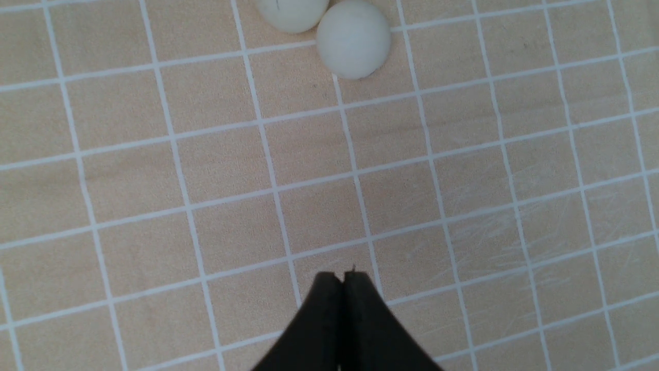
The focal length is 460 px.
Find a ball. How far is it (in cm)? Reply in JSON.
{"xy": [353, 35], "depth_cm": 23.4}
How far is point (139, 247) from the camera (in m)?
0.245
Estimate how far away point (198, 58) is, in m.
0.253
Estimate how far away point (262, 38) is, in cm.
26.0
